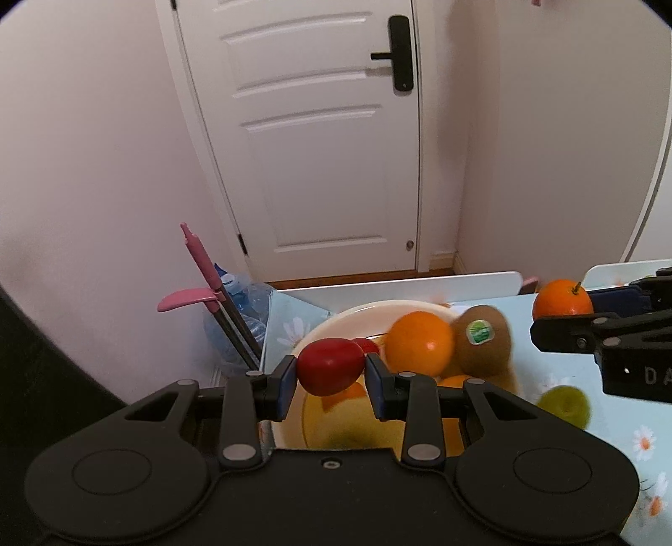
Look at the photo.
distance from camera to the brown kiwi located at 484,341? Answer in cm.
21.6
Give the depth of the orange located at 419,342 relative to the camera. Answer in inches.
9.4
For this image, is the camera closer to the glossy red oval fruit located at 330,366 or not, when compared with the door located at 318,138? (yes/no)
yes
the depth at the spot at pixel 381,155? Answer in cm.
106.1
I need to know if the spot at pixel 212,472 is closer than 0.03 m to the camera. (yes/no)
no
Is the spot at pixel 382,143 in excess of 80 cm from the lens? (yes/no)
yes
